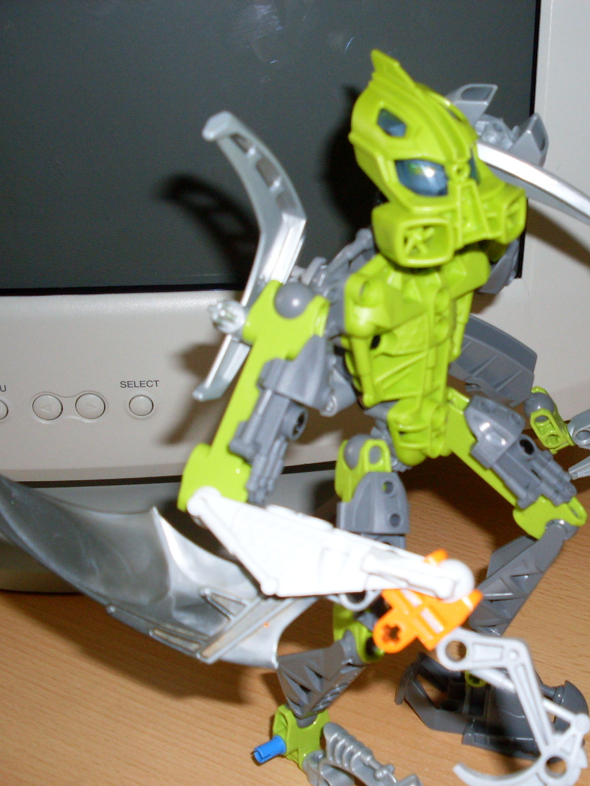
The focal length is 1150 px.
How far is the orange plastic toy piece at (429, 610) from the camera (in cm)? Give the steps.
Edges: (374, 643), (468, 567)
Actual size ≈ 2.9 cm
Apparent size = √((468 − 374)² + (643 − 567)²) = 121 px
Distance = focal length × actual size / apparent size = 1150 × 2.9 / 121 = 27.6 cm
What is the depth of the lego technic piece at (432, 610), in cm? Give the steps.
Edges: (376, 647), (467, 566)
Actual size ≈ 2.9 cm
Apparent size = √((467 − 376)² + (647 − 566)²) = 122 px
Distance = focal length × actual size / apparent size = 1150 × 2.9 / 122 = 27.3 cm
